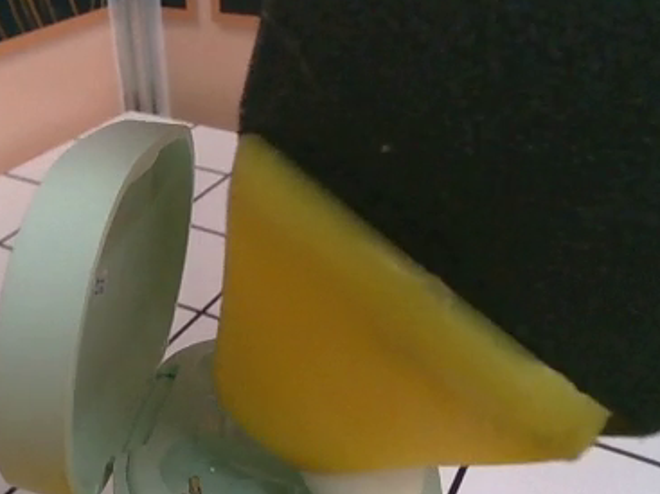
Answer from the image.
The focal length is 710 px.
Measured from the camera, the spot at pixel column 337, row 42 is 4.6 centimeters away.
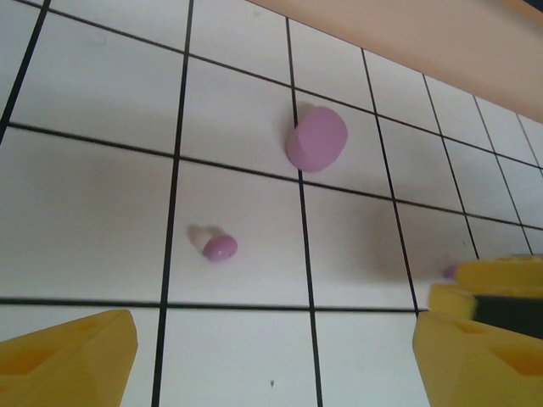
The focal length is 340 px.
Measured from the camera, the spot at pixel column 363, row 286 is 25.9 centimeters away.
